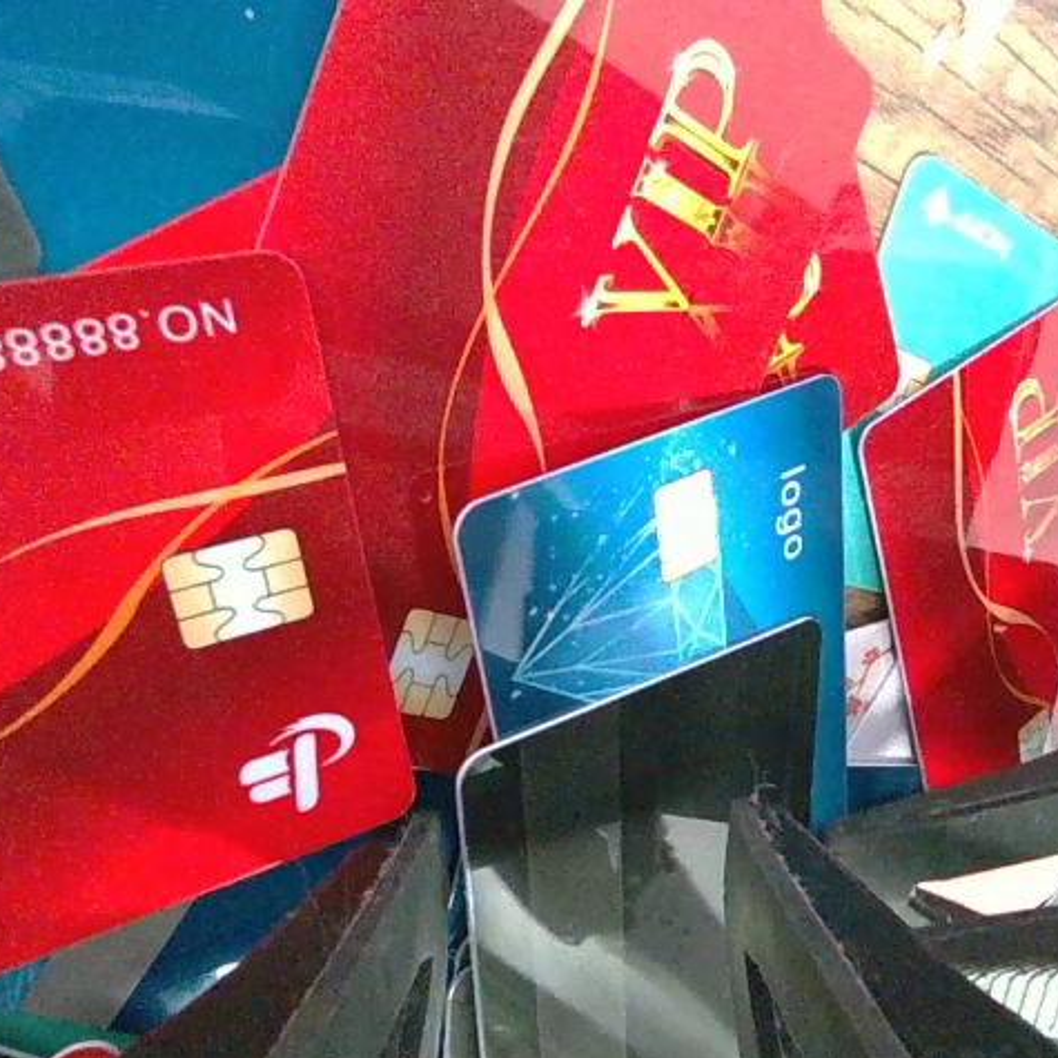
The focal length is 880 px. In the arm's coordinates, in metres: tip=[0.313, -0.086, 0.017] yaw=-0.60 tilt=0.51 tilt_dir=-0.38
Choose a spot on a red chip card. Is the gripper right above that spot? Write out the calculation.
Red chip card: at (108, 647)
Spot straight below the gripper: (581, 854)
Offset right in the image: about -0.041 m
Offset up in the image: about 0.032 m
Image right, in the arm's axes = (cos(yaw), sin(yaw)) = (cos(-0.60), sin(-0.60)) = (0.825, -0.565)
Image up, in the arm's axes = (-sin(yaw), cos(yaw)) = (0.565, 0.825)
Move = offset right * image right + offset up * image up = -0.041 * (0.825, -0.565) + 0.032 * (0.565, 0.825) = (-0.016, 0.050) m
New position = tip + move = (0.313, -0.086) + (-0.016, 0.050) = (0.297, -0.036) m
Distance to move = sqrt((-0.016)^2 + 0.050^2) = 0.052 m
Lined up (within 0.02 m)? 0.052 >= 0.02, so no
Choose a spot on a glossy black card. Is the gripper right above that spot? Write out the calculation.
Glossy black card: at (629, 738)
Spot straight below the gripper: (581, 854)
Offset right in the image: about 0.007 m
Offset up in the image: about 0.012 m
Image right, in the arm's axes = (cos(yaw), sin(yaw)) = (cos(-0.60), sin(-0.60)) = (0.825, -0.565)
Image up, in the arm's axes = (-sin(yaw), cos(yaw)) = (0.565, 0.825)
Move = offset right * image right + offset up * image up = 0.007 * (0.825, -0.565) + 0.012 * (0.565, 0.825) = (0.013, 0.006) m
New position = tip + move = (0.313, -0.086) + (0.013, 0.006) = (0.326, -0.080) m
Distance to move = sqrt(0.013^2 + 0.006^2) = 0.014 m
Lined up (within 0.02 m)? 0.014 < 0.02, so yes
